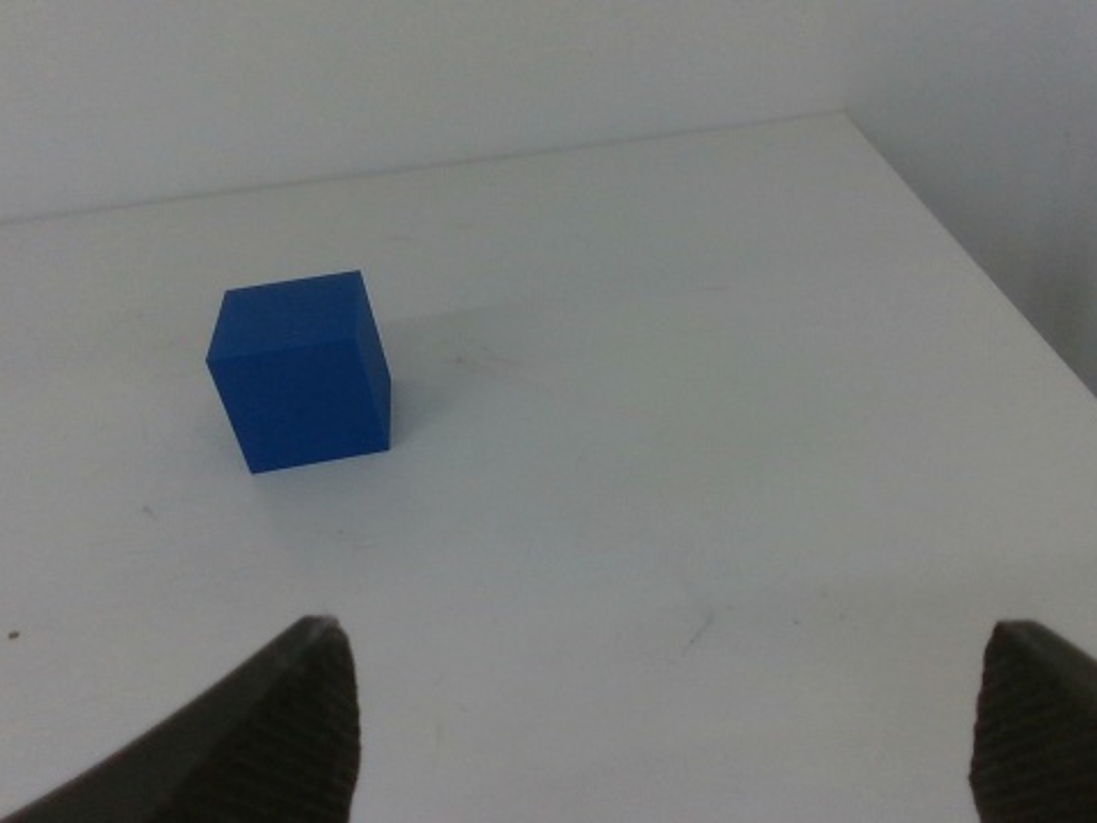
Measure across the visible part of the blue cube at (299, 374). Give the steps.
Physical size ≈ 6.9 cm
Edges: (283, 283), (315, 463)
Apparent size = √((315 − 283)² + (463 − 283)²) = 183 px
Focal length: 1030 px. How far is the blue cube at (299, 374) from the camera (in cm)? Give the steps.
Depth = focal length × physical size / apparent size = 1030 × 6.9 / 183 = 38.8 cm
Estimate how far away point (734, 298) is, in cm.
46.0
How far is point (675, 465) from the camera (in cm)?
36.7
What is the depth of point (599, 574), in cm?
32.6
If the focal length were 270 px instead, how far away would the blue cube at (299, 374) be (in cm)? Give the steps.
Depth = focal length × physical size / apparent size = 270 × 6.9 / 183 = 10.2 cm
